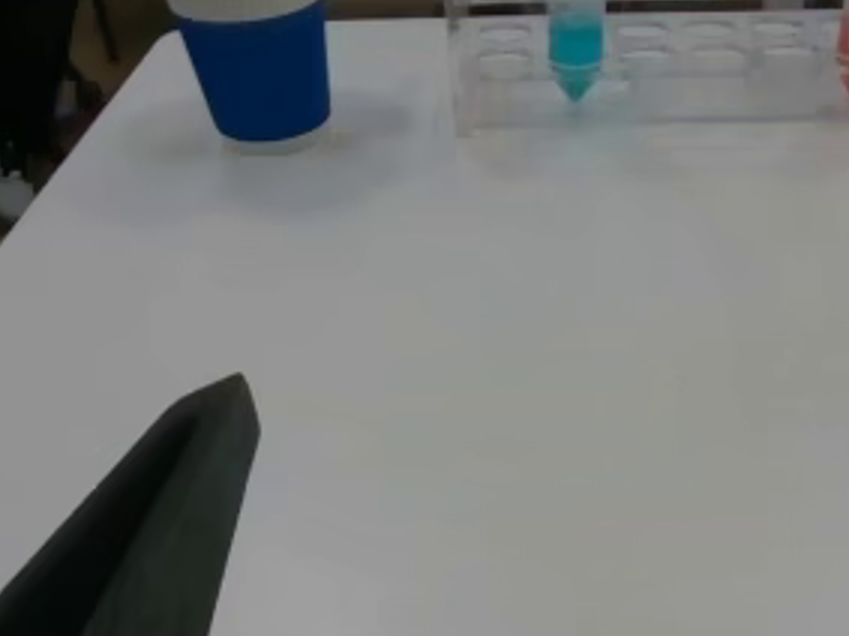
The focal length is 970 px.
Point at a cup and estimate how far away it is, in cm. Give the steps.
Position in the image: (271, 76)
Opposite edges: (185, 40), (326, 33)
Size in pixels = √((326 − 185)² + (40 − 33)²) = 141 px
Real size ≈ 6.3 cm
Depth = focal length × real size / size in pixels = 970 × 6.3 / 141 = 43.3 cm
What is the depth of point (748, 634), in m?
0.271
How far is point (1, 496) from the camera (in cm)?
31.3
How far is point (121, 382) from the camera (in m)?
0.354
